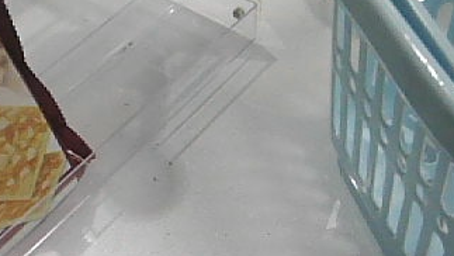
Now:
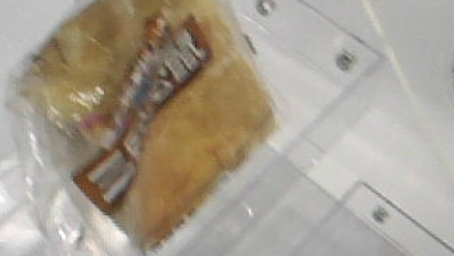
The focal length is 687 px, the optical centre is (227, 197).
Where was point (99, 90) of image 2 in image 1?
out of view
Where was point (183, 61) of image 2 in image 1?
out of view
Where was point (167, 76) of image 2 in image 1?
out of view
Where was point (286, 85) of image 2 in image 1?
out of view
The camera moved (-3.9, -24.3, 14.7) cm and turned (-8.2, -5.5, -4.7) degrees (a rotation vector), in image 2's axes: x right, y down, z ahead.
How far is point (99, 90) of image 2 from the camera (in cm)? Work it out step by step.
Same point in image 1: out of view, so can't triangulate
Depth ≈ 20.3 cm
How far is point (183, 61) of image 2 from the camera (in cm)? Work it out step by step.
Same point in image 1: out of view, so can't triangulate
Depth ≈ 21.4 cm
